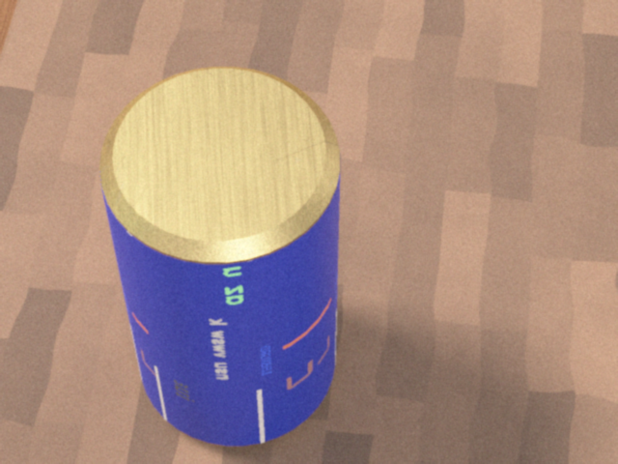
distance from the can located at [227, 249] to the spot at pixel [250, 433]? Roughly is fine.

107 mm

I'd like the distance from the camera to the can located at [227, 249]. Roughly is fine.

393 mm

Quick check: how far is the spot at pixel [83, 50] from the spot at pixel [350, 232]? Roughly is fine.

133 mm

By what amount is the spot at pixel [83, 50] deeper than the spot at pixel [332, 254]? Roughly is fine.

154 mm

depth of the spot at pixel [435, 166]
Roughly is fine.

555 mm

